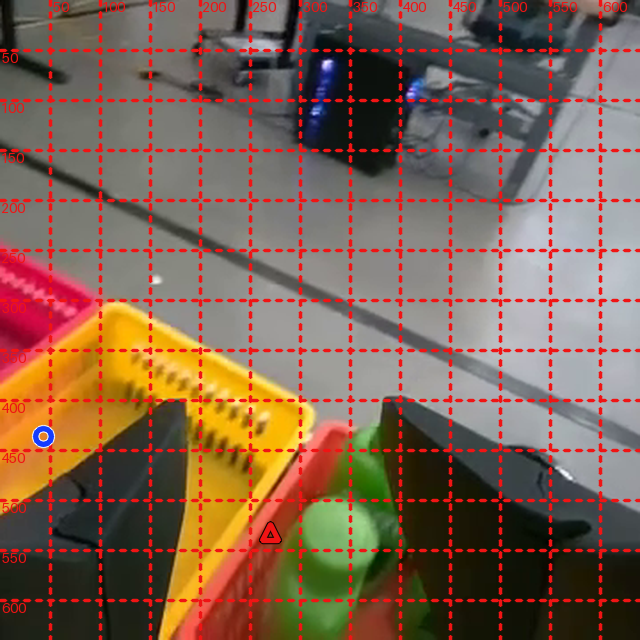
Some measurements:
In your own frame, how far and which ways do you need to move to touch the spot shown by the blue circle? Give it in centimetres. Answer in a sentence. The fingertips need to go 9.9 cm to the left, 8.5 cm down and 12.8 cm forward.
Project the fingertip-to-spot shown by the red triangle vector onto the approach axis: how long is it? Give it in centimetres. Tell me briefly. Approximately 7.1 cm.
